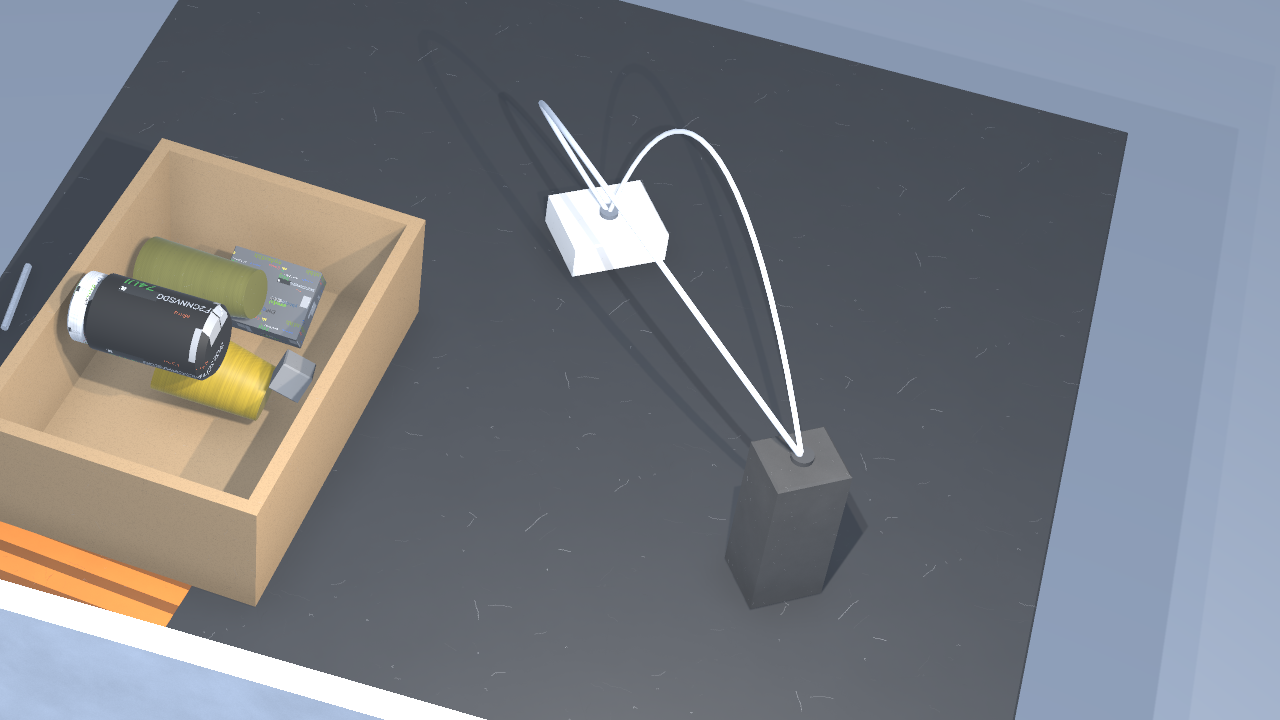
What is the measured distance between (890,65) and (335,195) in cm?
157.9

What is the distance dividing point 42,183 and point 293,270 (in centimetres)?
113.0

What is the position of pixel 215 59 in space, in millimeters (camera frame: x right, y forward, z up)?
(-436, 2621, 309)

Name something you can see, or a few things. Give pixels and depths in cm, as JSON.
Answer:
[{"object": "box", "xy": [282, 298], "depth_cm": 233.9}]

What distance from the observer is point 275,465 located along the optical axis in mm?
2101

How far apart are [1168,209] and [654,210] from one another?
52.34 inches

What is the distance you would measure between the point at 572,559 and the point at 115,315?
17.51 inches

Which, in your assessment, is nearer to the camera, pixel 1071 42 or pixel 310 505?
pixel 310 505

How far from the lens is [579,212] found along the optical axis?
8.111 ft

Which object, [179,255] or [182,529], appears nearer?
[182,529]

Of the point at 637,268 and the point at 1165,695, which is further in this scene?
the point at 1165,695

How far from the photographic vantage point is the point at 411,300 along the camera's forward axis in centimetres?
236.5

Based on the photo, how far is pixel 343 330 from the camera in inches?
93.52

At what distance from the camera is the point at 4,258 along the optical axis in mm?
3262

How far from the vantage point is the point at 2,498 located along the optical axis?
2.155 meters

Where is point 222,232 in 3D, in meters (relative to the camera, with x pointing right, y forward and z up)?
(-0.392, 2.397, 0.120)

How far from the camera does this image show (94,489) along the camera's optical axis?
2106 mm

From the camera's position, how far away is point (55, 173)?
11.088ft
